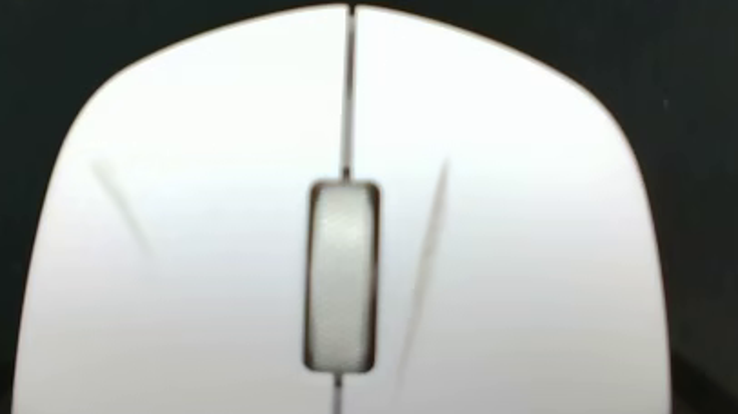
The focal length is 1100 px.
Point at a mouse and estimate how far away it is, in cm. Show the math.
Position in the image: (344, 304)
Endpoints: (28, 276), (660, 276)
Apparent size = 660 - 28 = 632 px
Actual size ≈ 5.3 cm
Depth = focal length × actual size / apparent size = 1100 × 5.3 / 632 = 9.2 cm
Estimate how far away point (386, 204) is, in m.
0.091
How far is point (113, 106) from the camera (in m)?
0.094
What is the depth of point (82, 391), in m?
0.090
